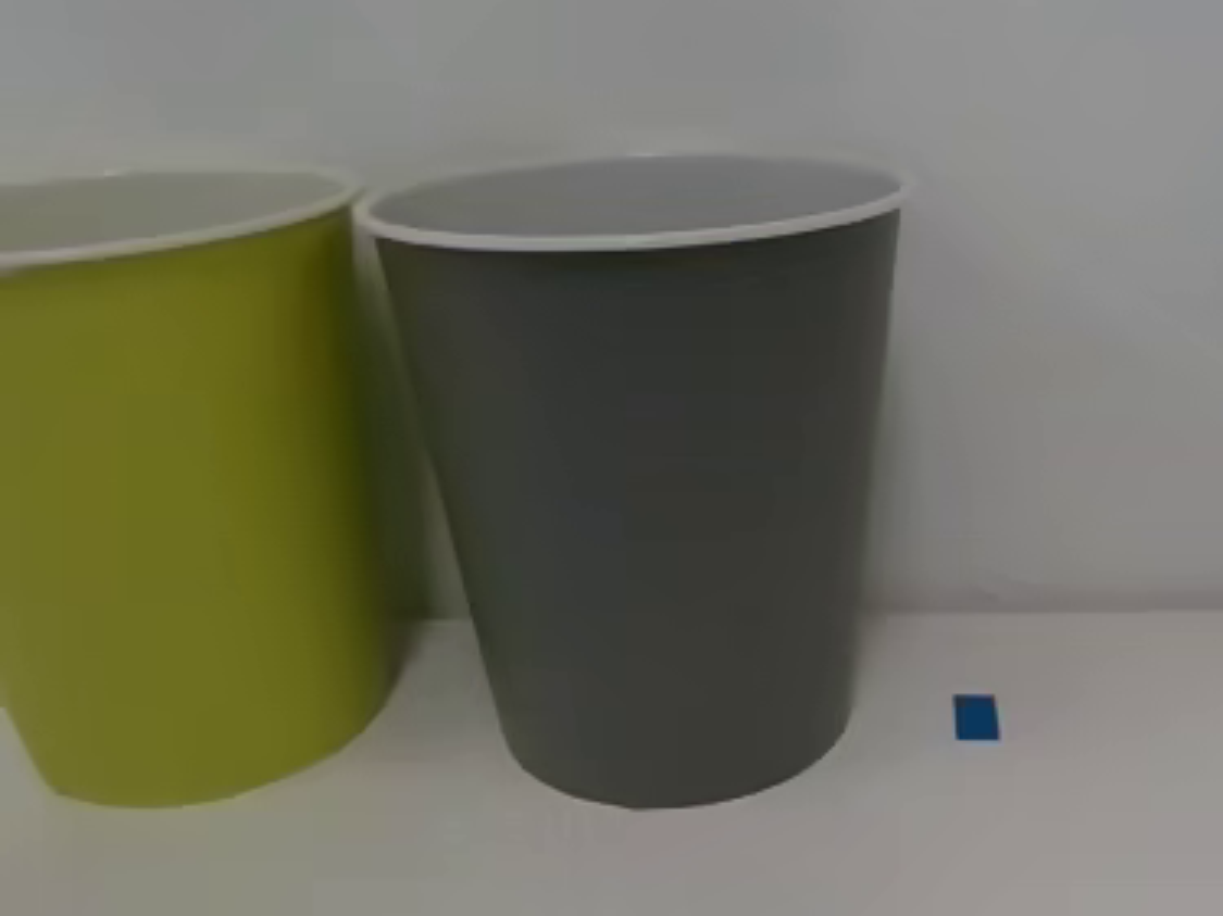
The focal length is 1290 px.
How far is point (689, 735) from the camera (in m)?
0.513
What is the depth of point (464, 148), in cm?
59.1
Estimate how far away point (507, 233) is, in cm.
56.3
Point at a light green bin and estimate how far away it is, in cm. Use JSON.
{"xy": [187, 542], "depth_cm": 52.2}
